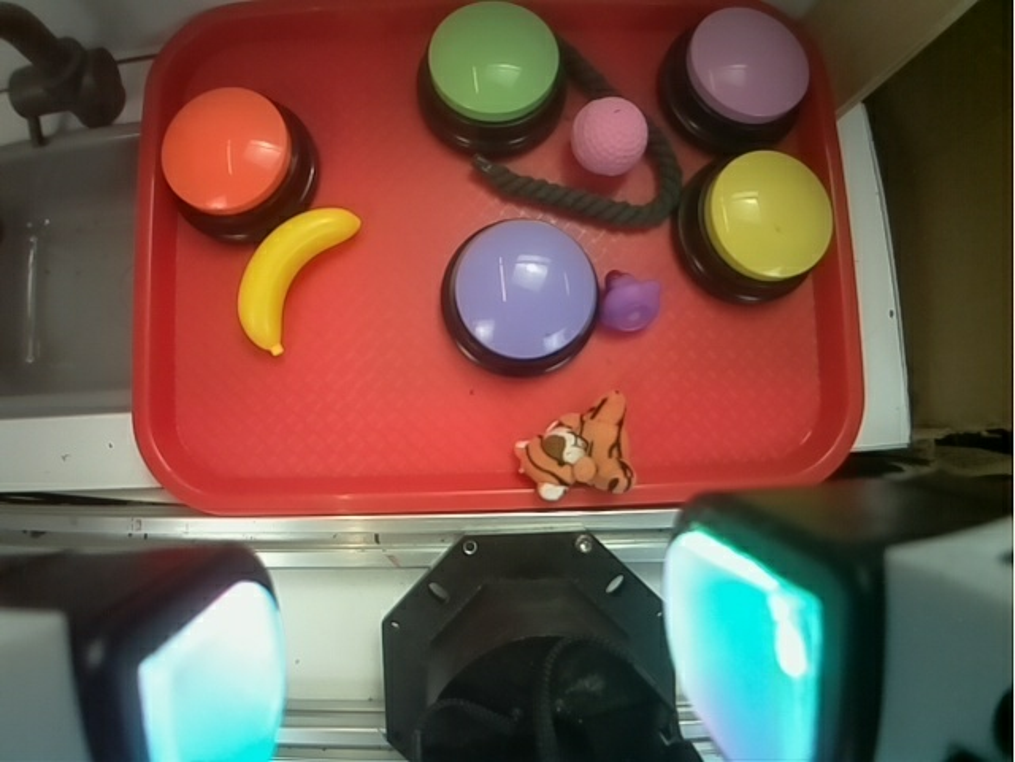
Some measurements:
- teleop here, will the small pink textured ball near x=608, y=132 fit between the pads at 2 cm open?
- No
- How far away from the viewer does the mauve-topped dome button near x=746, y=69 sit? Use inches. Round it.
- Maybe 11 in.
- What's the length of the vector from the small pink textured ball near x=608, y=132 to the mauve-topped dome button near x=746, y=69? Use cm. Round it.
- 9 cm or so.
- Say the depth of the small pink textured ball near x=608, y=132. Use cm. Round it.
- 26 cm from the camera.
